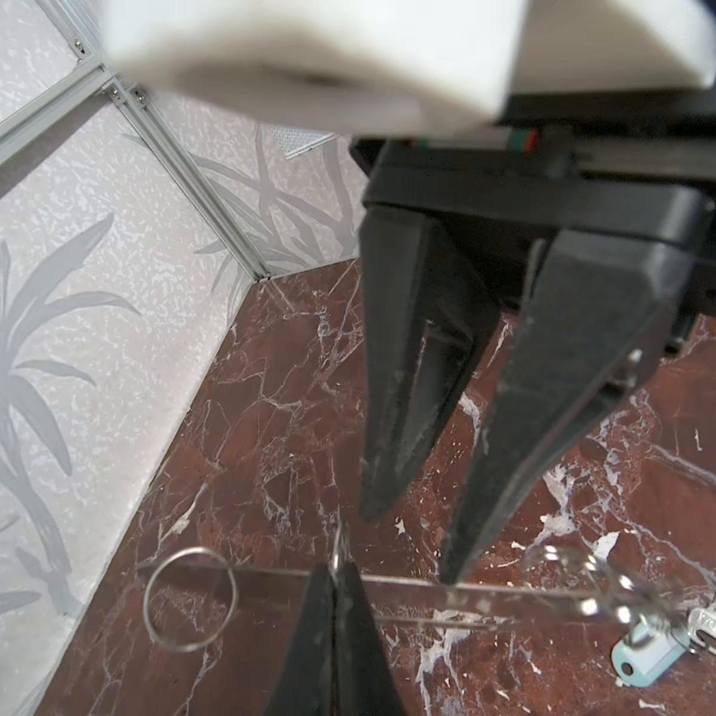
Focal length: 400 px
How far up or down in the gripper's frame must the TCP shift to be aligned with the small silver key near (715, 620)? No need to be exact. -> It's 6 inches down.
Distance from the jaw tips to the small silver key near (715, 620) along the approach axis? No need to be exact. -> 3 inches from the fingertips.
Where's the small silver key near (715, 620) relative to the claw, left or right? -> Right, judging by the image.
